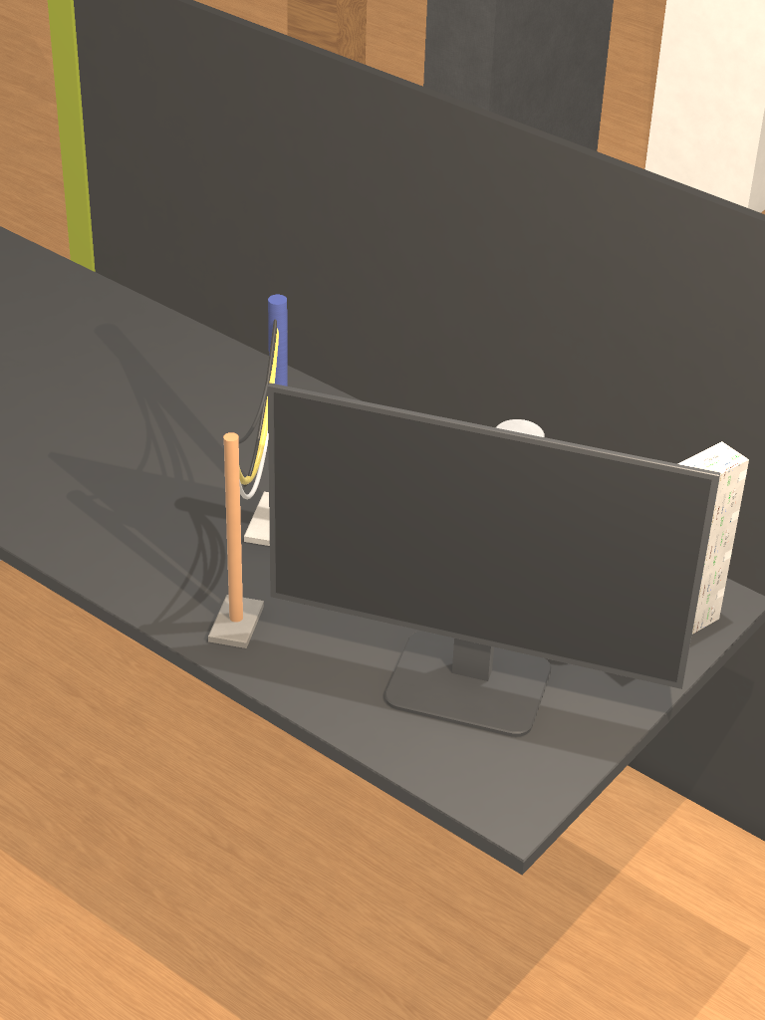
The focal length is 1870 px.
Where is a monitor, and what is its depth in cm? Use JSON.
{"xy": [485, 551], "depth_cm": 259.2}
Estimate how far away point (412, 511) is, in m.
2.587
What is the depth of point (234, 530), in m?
2.720
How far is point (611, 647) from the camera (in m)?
2.630
